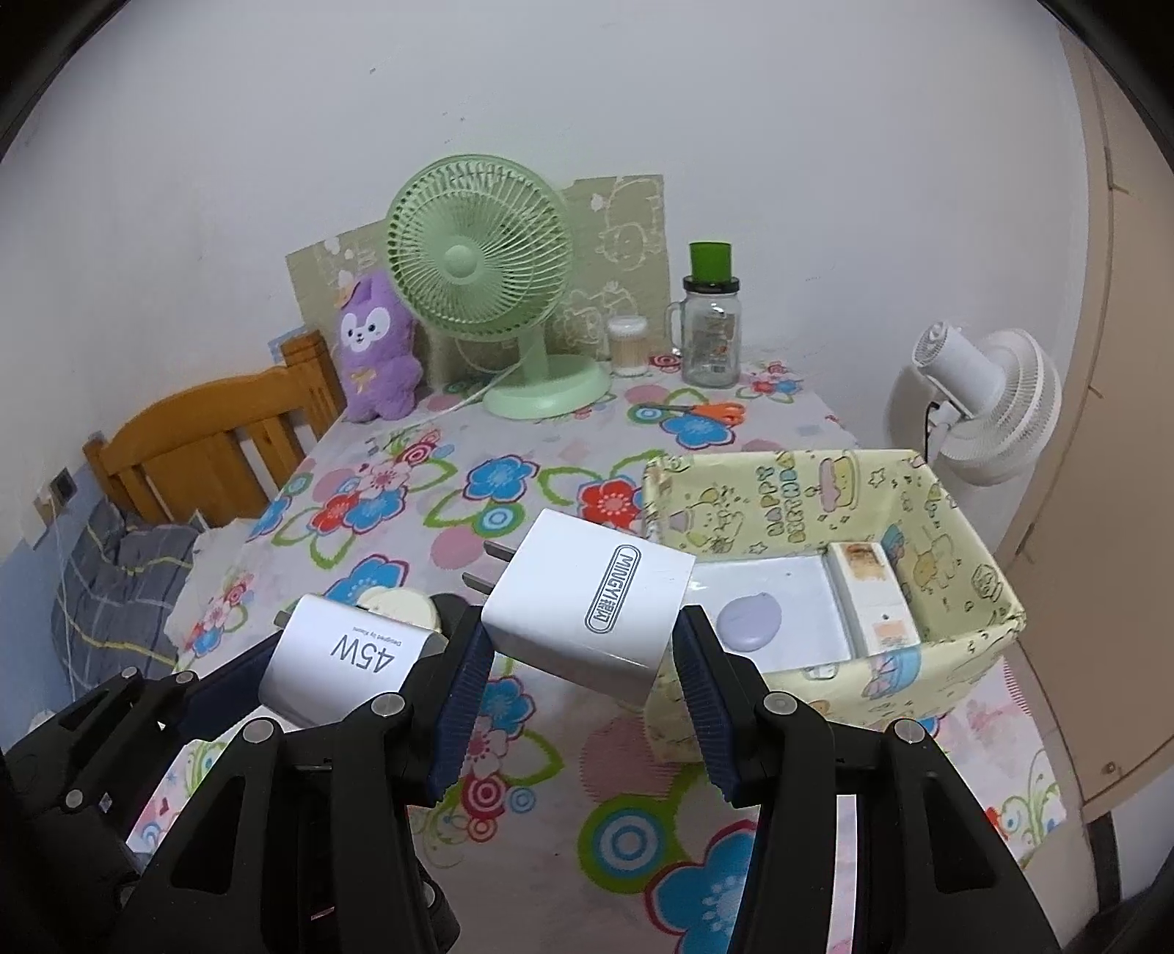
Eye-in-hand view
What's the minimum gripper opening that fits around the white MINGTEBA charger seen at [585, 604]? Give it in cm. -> about 4.4 cm
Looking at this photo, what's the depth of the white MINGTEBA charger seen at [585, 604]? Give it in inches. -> about 4.2 in
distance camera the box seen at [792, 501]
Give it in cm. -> about 27.5 cm
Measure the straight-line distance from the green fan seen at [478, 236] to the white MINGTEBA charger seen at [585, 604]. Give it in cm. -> about 40.0 cm
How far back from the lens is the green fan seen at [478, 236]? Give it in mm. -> about 373 mm
